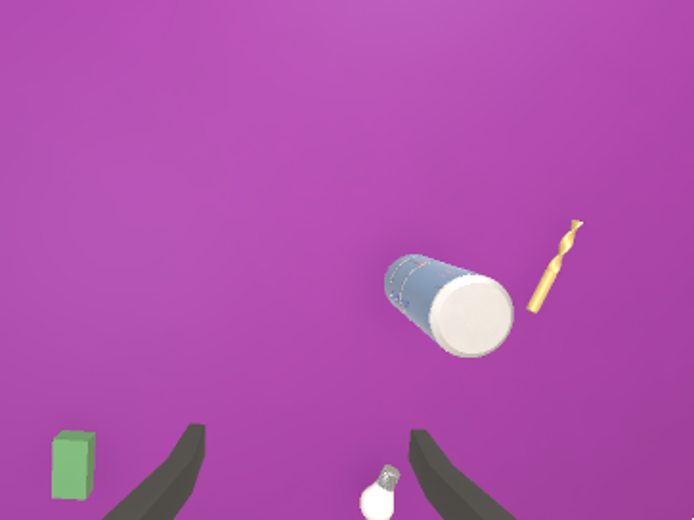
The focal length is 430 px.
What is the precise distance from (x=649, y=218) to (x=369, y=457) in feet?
1.137

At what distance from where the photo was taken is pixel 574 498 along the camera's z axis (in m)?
0.453

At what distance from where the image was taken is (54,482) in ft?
1.179

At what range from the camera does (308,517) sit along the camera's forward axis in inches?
16.34

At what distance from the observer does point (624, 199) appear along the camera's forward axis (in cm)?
42.3

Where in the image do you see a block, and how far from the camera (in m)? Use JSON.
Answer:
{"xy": [73, 465], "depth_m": 0.360}

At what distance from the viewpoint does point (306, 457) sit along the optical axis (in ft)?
1.338

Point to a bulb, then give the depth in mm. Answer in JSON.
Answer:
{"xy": [381, 496], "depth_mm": 395}

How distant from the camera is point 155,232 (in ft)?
1.192

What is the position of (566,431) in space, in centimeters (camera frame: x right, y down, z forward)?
(21.4, 16.9, 44.3)

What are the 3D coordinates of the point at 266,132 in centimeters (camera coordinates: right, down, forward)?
(-7.2, -11.1, 36.8)

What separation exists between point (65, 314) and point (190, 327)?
11.1cm

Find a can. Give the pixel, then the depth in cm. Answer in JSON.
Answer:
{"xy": [450, 304], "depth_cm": 26.7}

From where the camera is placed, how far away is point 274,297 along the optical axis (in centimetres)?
38.5

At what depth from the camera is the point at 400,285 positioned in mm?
342
